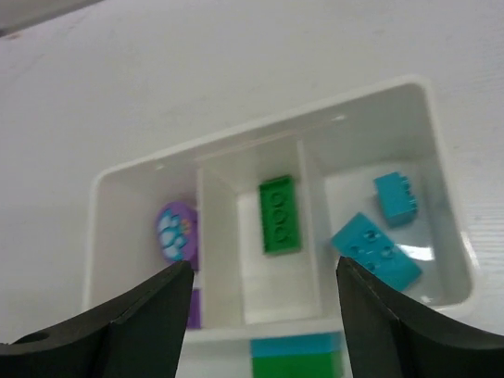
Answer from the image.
At its longest, the small green plastic brick at (276, 193) measures roughly 6.7 centimetres.
From the white tray at (335, 143) to the small green plastic brick at (276, 193) it is 7.3 centimetres.
The camera depth at the white tray is 27.2 centimetres.
